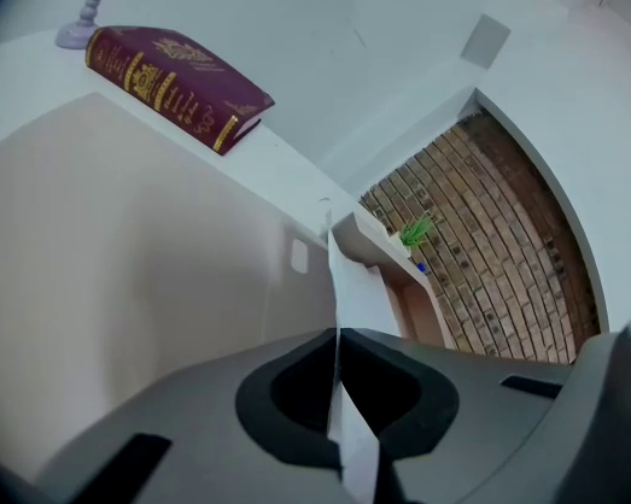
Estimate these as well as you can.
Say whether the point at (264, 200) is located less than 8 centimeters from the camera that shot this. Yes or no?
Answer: No.
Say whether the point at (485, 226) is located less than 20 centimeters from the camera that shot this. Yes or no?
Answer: No.
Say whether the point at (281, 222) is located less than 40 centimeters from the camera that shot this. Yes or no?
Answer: Yes.
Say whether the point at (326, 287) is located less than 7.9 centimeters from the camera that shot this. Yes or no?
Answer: No.
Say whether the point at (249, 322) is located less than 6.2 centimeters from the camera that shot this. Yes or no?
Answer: No.
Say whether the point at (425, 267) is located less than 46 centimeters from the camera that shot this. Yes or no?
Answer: No.
